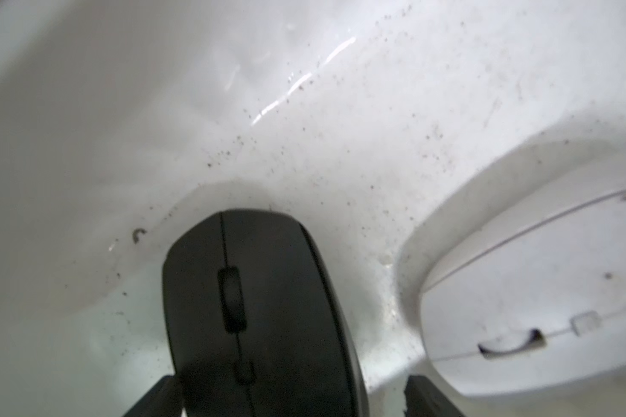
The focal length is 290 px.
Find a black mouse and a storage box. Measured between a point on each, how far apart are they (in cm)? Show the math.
Black mouse: at (260, 346), depth ~ 8.6 cm
Storage box: at (299, 90), depth ~ 9.1 cm
Offset across the image ~ 7.5 cm
Depth offset = 9.1 - 8.6 = 0.5 cm
Straight-line distance = sqrt(offset across the image**2 + depth offset**2) = sqrt(7.5**2 + 0.5**2) = 7.5 cm
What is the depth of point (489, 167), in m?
0.096
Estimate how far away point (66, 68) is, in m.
0.089
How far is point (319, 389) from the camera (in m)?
0.084
